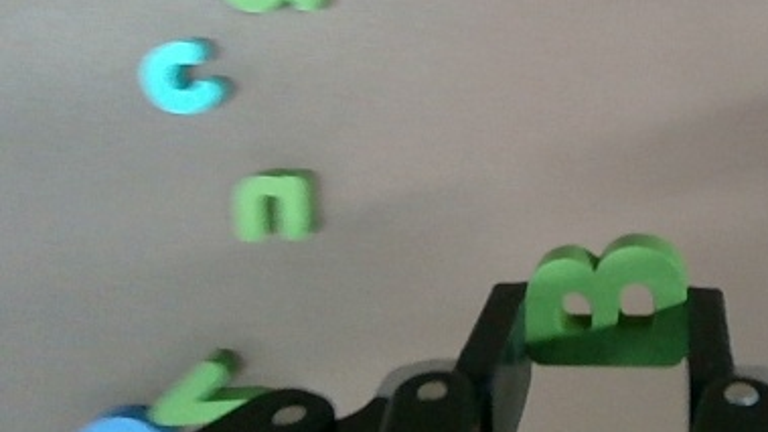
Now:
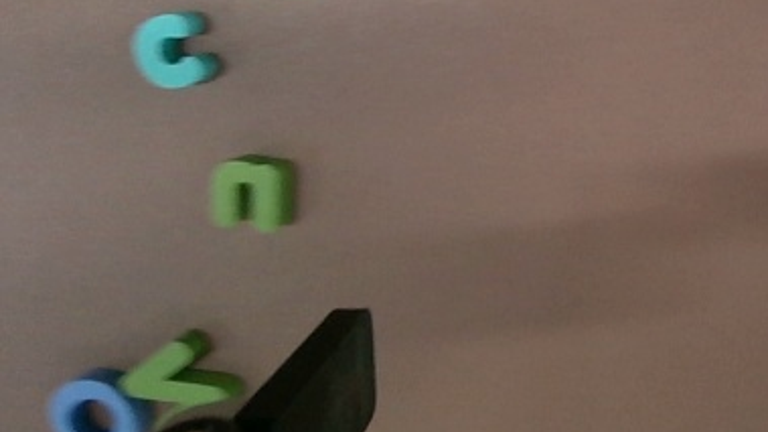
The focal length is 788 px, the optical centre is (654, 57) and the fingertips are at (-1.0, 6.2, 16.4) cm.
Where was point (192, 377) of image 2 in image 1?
[227, 395]
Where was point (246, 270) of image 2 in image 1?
[272, 283]
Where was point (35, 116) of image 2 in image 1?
[36, 158]
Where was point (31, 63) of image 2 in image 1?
[28, 105]
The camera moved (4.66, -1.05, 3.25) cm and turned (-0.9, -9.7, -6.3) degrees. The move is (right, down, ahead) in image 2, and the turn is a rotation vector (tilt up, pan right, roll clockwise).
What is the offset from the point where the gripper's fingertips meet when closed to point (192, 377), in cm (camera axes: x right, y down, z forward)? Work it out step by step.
Match in image 1: (227, 395)
Lens distortion: small
Corrected for the turn = (227, 395) rotated by (0.9, 9.7, 6.3) degrees = (358, 318)
Disparity in x = 358 - 192 = 166 px
Pixels from centre = 358 - 654 = -296 px
Depth = (focal length × move right - pixels from centre × move ahead) / disparity = (788 × 4.66 - (-296) × 3.25) / 166 = (3672.08 - (-962)) / 166 = 4634.08 / 166 = 27.9 cm
Right of the camera ≈ -16.6 cm
Down from the camera ≈ 11.5 cm
From the fingertips = (right, down, depth) - fingertips = (-16.6, 11.5, 27.9) - (-1.0, 6.2, 16.4) = (-15.6, 5.3, 11.5) cm
If I closed now, would that point be between the fingertips? no
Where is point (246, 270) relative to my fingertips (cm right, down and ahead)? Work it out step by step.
Match in image 1: (272, 283)
Lens distortion: small
Corrected for the turn = (272, 283) rotated by (0.9, 9.7, 6.3) degrees = (407, 222)
Disparity in x = 407 - 246 = 161 px
Pixels from centre = 407 - 654 = -247 px
Depth = (focal length × move right - pixels from centre × move ahead) / disparity = (788 × 4.66 - (-247) × 3.25) / 161 = (3672.08 - (-802.75)) / 161 = 4474.83 / 161 = 27.8 cm
Right of the camera ≈ -14.6 cm
Down from the camera ≈ 7.6 cm
From the fingertips = (right, down, depth) - fingertips = (-14.6, 7.6, 27.8) - (-1.0, 6.2, 16.4) = (-13.6, 1.4, 11.4) cm
If I closed now, would that point be between the fingertips? no
